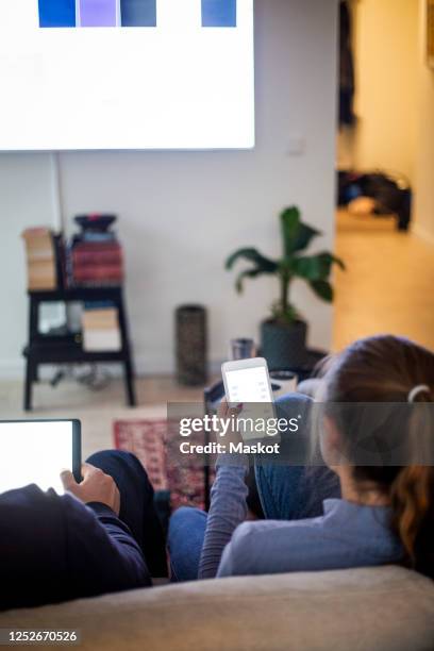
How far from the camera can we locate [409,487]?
1.20m

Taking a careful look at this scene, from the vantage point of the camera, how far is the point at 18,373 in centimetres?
421

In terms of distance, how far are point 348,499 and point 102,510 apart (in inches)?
18.7

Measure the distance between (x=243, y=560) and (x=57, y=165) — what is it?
295cm

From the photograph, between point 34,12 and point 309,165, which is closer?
point 34,12

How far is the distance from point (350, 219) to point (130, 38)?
4.68 meters

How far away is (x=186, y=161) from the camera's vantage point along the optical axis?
399 cm

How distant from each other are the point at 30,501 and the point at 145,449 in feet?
7.10

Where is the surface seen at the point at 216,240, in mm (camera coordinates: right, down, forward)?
(-2, -376, 4094)

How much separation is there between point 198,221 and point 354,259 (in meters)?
2.60

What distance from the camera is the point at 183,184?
13.2ft

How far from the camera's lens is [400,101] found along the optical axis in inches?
314

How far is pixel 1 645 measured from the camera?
118cm

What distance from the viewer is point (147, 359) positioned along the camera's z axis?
4234 millimetres

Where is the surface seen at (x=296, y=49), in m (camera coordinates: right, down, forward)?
(0.33, -1.16, 3.88)

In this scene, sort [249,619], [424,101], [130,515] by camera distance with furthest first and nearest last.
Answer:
[424,101], [130,515], [249,619]

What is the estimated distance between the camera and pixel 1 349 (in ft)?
13.7

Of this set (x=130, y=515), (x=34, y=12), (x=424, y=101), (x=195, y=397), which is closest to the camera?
(x=130, y=515)

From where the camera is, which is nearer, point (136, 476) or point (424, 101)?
point (136, 476)

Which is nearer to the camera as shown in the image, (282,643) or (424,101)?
(282,643)

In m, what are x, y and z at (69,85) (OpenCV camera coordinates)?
(-0.55, -0.90, 3.45)

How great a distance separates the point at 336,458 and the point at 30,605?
460mm

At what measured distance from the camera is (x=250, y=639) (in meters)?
1.18
